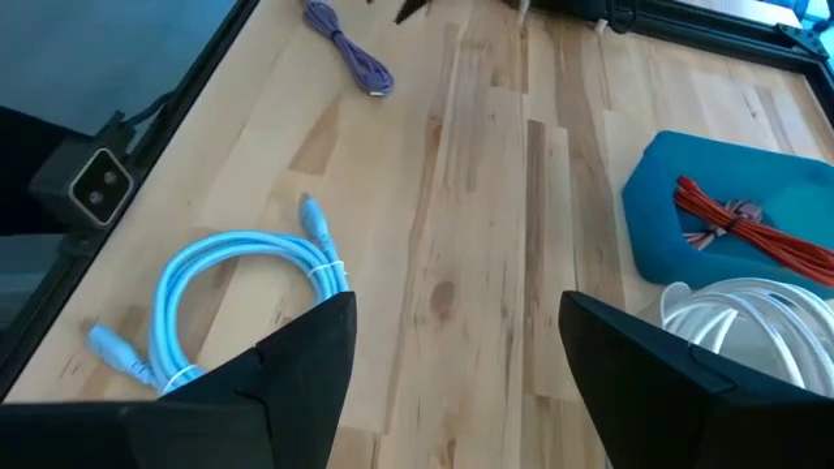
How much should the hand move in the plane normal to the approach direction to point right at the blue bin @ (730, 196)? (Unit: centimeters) Right 29.3 centimeters and down 5.4 centimeters
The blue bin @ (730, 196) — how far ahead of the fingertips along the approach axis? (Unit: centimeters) Approximately 31.0 centimeters
